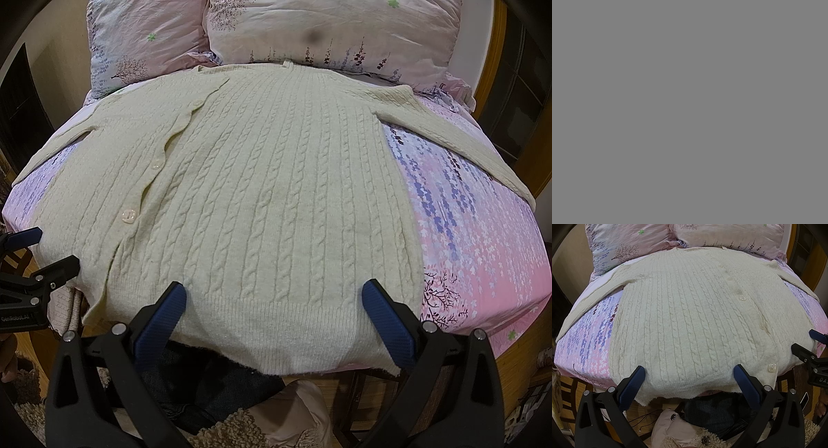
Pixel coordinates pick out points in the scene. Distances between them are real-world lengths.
* **d(the spot at pixel (372, 264), the spot at pixel (293, 357)):** 7.0 centimeters.
* **sensor-to-spot at pixel (293, 357) distance:** 9.5 centimeters.
* **less depth (the spot at pixel (376, 328) vs the spot at pixel (372, 264)):** The spot at pixel (376, 328).
* **farther-by the spot at pixel (241, 64) vs the spot at pixel (336, 269):** 23.6 centimeters.
* **the spot at pixel (241, 235) distance from viewpoint:** 12.6 centimeters.
